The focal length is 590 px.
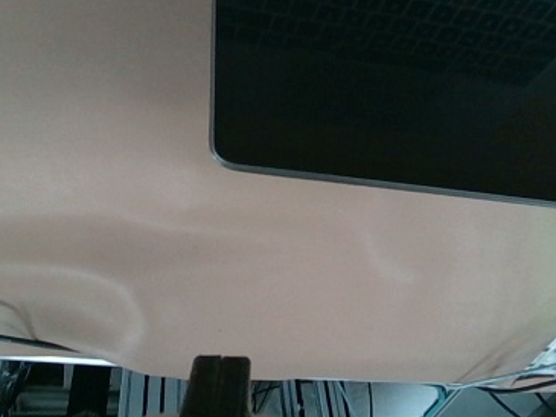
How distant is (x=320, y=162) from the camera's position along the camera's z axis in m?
0.223

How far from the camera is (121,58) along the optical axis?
40.2 centimetres

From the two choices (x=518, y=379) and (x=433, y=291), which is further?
(x=518, y=379)

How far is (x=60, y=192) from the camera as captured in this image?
0.484 meters

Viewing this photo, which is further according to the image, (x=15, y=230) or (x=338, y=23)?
(x=15, y=230)

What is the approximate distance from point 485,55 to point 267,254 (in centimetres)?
31.8

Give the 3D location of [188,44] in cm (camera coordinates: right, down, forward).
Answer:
(-6.2, -11.4, 40.1)

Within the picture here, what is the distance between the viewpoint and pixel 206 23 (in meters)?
0.391

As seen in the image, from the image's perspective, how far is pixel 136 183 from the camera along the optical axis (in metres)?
0.486

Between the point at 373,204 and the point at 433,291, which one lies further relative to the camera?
the point at 433,291

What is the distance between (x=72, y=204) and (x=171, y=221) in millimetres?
86

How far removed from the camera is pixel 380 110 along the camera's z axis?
0.826ft

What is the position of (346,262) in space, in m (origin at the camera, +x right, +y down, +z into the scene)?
(0.067, 0.053, 0.591)

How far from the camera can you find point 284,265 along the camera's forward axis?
585mm

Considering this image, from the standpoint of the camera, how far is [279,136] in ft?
0.740

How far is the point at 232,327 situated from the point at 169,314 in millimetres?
73

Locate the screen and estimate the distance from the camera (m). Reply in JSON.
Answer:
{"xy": [451, 87], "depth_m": 0.275}

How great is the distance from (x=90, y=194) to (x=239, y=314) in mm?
223
